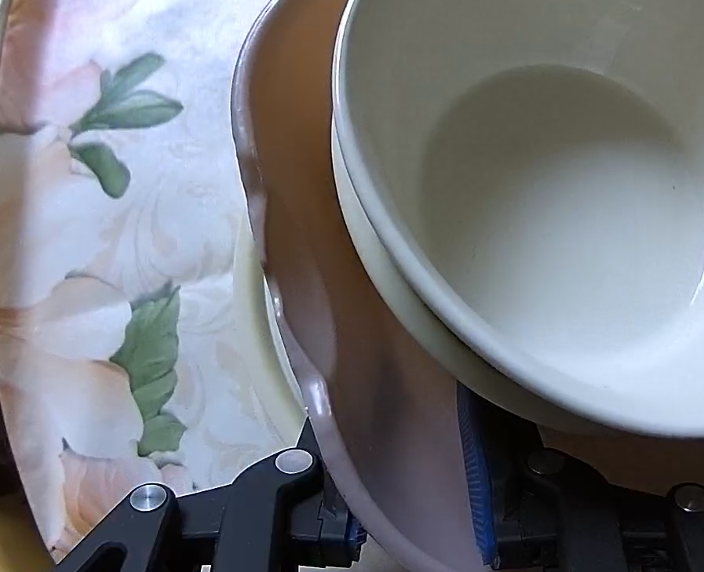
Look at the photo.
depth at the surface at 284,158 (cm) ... 10
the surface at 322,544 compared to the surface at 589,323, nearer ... surface at 322,544
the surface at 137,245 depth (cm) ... 19
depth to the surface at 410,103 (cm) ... 10
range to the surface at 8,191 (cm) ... 19
